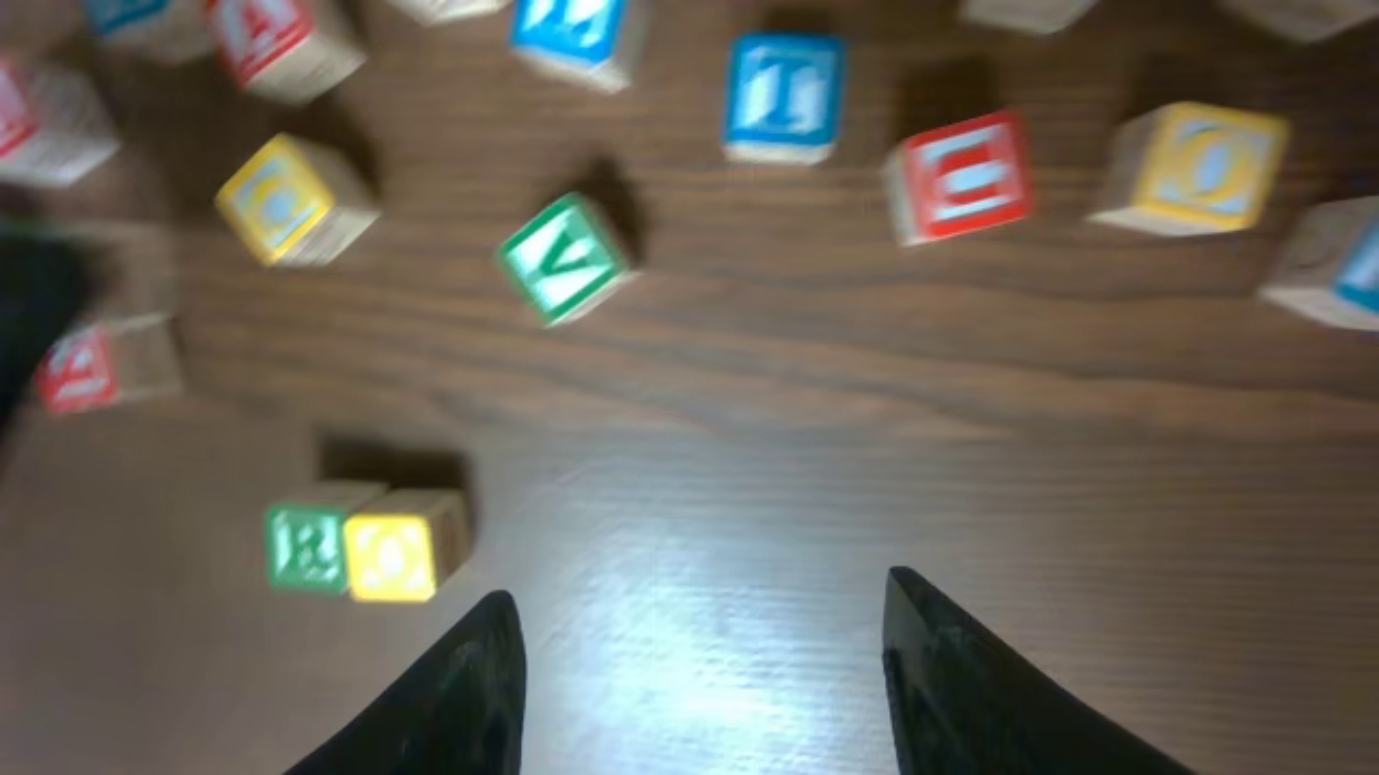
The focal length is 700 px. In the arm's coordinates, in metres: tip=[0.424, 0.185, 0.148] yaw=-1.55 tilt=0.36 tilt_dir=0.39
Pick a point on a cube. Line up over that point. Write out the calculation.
Cube: at (955, 173)
Spot straight below the gripper: (743, 442)
Gap right in the picture ≈ 0.061 m
Gap up in the picture ≈ 0.085 m
Picture right, in the arm's axes = (cos(yaw), sin(yaw)) = (cos(-1.55), sin(-1.55)) = (0.021, -1.000)
Picture up, in the arm's axes = (-sin(yaw), cos(yaw)) = (1.000, 0.021)
Move = gap right × picture right + gap up × picture up = 0.061 × (0.021, -1.000) + 0.085 × (1.000, 0.021) = (0.086, -0.059) m
Target = tip + move = (0.424, 0.185) + (0.086, -0.059) = (0.510, 0.126) m
Length of the move = √(0.086² + (-0.059)²) = 0.104 m
Already lined up (within 0.02 m)? 0.104 ≥ 0.02, so no
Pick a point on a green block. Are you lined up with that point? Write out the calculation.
Green block: at (563, 259)
Spot straight below the gripper: (743, 442)
Gap right in the picture ≈ -0.054 m
Gap up in the picture ≈ 0.061 m
Picture right, in the arm's axes = (cos(yaw), sin(yaw)) = (cos(-1.55), sin(-1.55)) = (0.021, -1.000)
Picture up, in the arm's axes = (-sin(yaw), cos(yaw)) = (1.000, 0.021)
Move = gap right × picture right + gap up × picture up = -0.054 × (0.021, -1.000) + 0.061 × (1.000, 0.021) = (0.060, 0.055) m
Target = tip + move = (0.424, 0.185) + (0.060, 0.055) = (0.484, 0.240) m
Length of the move = √(0.060² + 0.055²) = 0.081 m
Lined up (within 0.02 m)? 0.081 ≥ 0.02, so no
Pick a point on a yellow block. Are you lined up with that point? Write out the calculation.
Yellow block: at (274, 201)
Spot straight below the gripper: (743, 442)
Gap right in the picture ≈ -0.151 m
Gap up in the picture ≈ 0.080 m
Picture right, in the arm's axes = (cos(yaw), sin(yaw)) = (cos(-1.55), sin(-1.55)) = (0.021, -1.000)
Picture up, in the arm's axes = (-sin(yaw), cos(yaw)) = (1.000, 0.021)
Move = gap right × picture right + gap up × picture up = -0.151 × (0.021, -1.000) + 0.080 × (1.000, 0.021) = (0.077, 0.153) m
Target = tip + move = (0.424, 0.185) + (0.077, 0.153) = (0.501, 0.338) m
Length of the move = √(0.077² + 0.153²) = 0.171 m
Lined up (within 0.02 m)? 0.171 ≥ 0.02, so no
